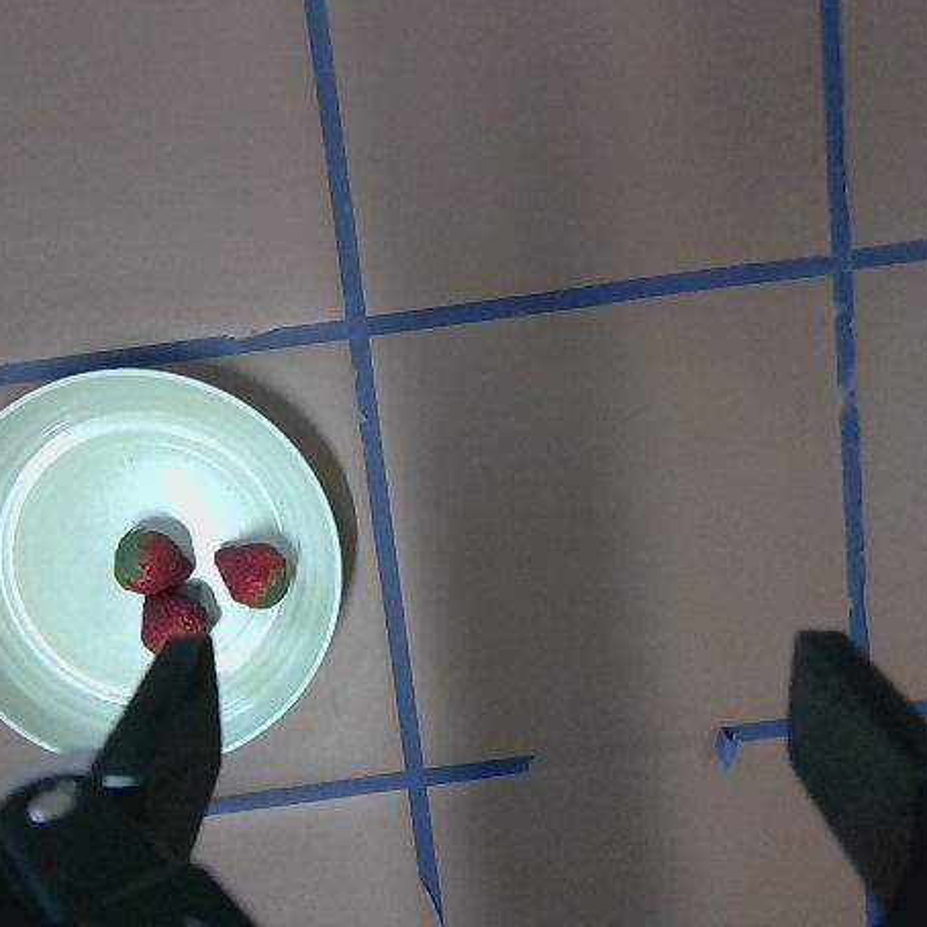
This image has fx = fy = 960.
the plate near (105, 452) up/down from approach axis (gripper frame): 3.4 cm down
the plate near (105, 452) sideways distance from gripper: 17.8 cm left
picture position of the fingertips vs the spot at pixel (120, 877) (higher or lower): higher
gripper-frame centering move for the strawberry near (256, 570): 10.2 cm left, 8.6 cm down
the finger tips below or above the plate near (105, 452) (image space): below
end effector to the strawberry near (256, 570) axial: 27.9 cm
